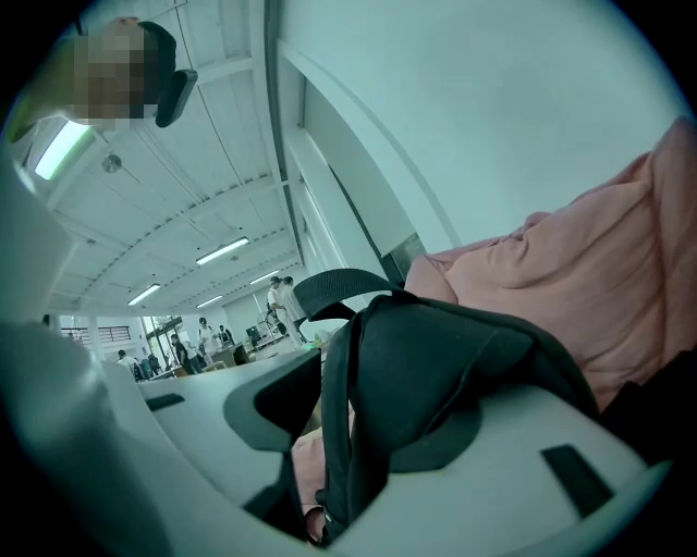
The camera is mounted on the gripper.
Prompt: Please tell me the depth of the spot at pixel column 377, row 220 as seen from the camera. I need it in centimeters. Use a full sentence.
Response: The distance from the camera to the spot at pixel column 377, row 220 is 113 cm.

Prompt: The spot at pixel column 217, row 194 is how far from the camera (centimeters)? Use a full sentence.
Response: In camera coordinates, the spot at pixel column 217, row 194 has a depth of 200 cm.

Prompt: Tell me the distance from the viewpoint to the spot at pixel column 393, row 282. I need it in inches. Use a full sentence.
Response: Relative to the camera, the spot at pixel column 393, row 282 sits at a depth of 53 in.

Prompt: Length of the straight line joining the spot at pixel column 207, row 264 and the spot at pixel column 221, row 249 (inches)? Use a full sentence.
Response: The distance from the spot at pixel column 207, row 264 to the spot at pixel column 221, row 249 is 39 in.

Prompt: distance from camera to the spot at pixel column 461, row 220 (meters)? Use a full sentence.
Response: The z-distance from the camera to the spot at pixel column 461, row 220 is 0.34 m.

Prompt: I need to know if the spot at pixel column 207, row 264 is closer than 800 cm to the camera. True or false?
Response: True

